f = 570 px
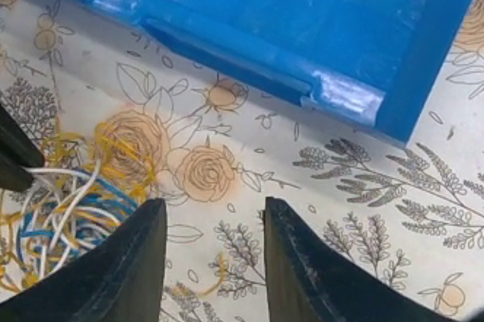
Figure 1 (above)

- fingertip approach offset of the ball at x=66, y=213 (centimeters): 7.6
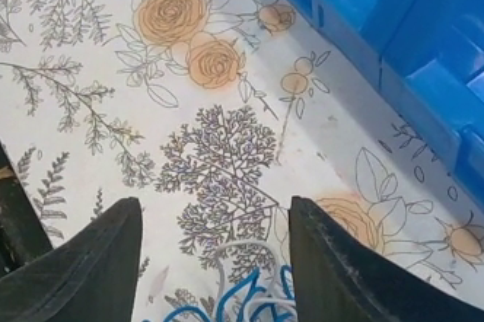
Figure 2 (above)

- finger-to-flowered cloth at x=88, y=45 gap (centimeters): 19.0
